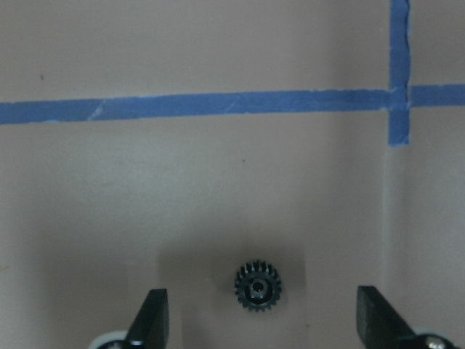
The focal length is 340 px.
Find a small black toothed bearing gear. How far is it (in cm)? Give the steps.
Location: (257, 283)
Edge pixels: (255, 260), (260, 309)
Size in pixels = √((260 - 255)² + (309 - 260)²) = 49 px
Actual size ≈ 2.3 cm
Depth = focal length · actual size / size in pixels = 340 · 2.3 / 49 = 16.0 cm
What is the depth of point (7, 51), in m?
0.152
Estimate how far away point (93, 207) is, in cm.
16.0
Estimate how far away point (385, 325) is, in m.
0.118
